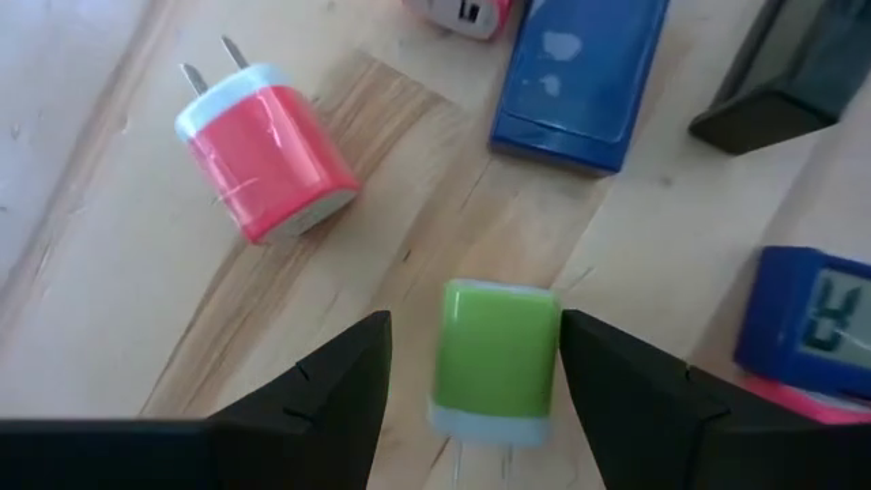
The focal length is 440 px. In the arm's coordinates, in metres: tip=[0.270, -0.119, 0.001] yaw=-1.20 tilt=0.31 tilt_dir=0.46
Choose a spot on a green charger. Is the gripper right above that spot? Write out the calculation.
Green charger: pixel (497, 357)
Where the gripper would land: (480, 326)
Offset right in the image ≈ 0.003 m
Offset up in the image ≈ -0.003 m
Image right, in the arm's axes = (cos(yaw), sin(yaw)) = (cos(-1.20), sin(-1.20)) = (0.362, -0.932)
Image up, in the arm's axes = (-sin(yaw), cos(yaw)) = (0.932, 0.362)
Move = offset right × image right + offset up × image up = 0.003 × (0.362, -0.932) + (-0.003) × (0.932, 0.362) = (-0.002, -0.004) m
New position = tip + move = (0.270, -0.119) + (-0.002, -0.004) = (0.268, -0.123) m
Distance to move = √((-0.002)² + (-0.004)²) = 0.004 m
Lined up (within 0.02 m)? 0.004 < 0.02, so yes
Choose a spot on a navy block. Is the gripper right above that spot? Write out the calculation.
Navy block: pixel (588, 74)
Where the gripper would land: (480, 326)
Offset right in the image ≈ 0.026 m
Offset up in the image ≈ 0.061 m
Image right, in the arm's axes = (cos(yaw), sin(yaw)) = (cos(-1.20), sin(-1.20)) = (0.362, -0.932)
Image up, in the arm's axes = (-sin(yaw), cos(yaw)) = (0.932, 0.362)
Move = offset right × image right + offset up × image up = 0.026 × (0.362, -0.932) + 0.061 × (0.932, 0.362) = (0.066, -0.002) m
New position = tip + move = (0.270, -0.119) + (0.066, -0.002) = (0.336, -0.121) m
Distance to move = √(0.066² + (-0.002)²) = 0.066 m
Lined up (within 0.02 m)? 0.066 ≥ 0.02, so no
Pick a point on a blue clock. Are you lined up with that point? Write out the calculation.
Blue clock: pixel (815, 316)
Where the gripper would land: (480, 326)
Offset right in the image ≈ 0.083 m
Offset up in the image ≈ 0.002 m
Image right, in the arm's axes = (cos(yaw), sin(yaw)) = (cos(-1.20), sin(-1.20)) = (0.362, -0.932)
Image up, in the arm's axes = (-sin(yaw), cos(yaw)) = (0.932, 0.362)
Move = offset right × image right + offset up × image up = 0.083 × (0.362, -0.932) + 0.002 × (0.932, 0.362) = (0.032, -0.077) m
New position = tip + move = (0.270, -0.119) + (0.032, -0.077) = (0.302, -0.196) m
Distance to move = √(0.032² + (-0.077)²) = 0.083 m
Lined up (within 0.02 m)? 0.083 ≥ 0.02, so no
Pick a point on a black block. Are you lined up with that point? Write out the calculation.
Black block: pixel (783, 74)
Where the gripper would land: (480, 326)
Offset right in the image ≈ 0.064 m
Offset up in the image ≈ 0.057 m
Image right, in the arm's axes = (cos(yaw), sin(yaw)) = (cos(-1.20), sin(-1.20)) = (0.362, -0.932)
Image up, in the arm's axes = (-sin(yaw), cos(yaw)) = (0.932, 0.362)
Move = offset right × image right + offset up × image up = 0.064 × (0.362, -0.932) + 0.057 × (0.932, 0.362) = (0.076, -0.039) m
New position = tip + move = (0.270, -0.119) + (0.076, -0.039) = (0.346, -0.158) m
Distance to move = √(0.076² + (-0.039)²) = 0.085 m
Lined up (within 0.02 m)? 0.085 ≥ 0.02, so no
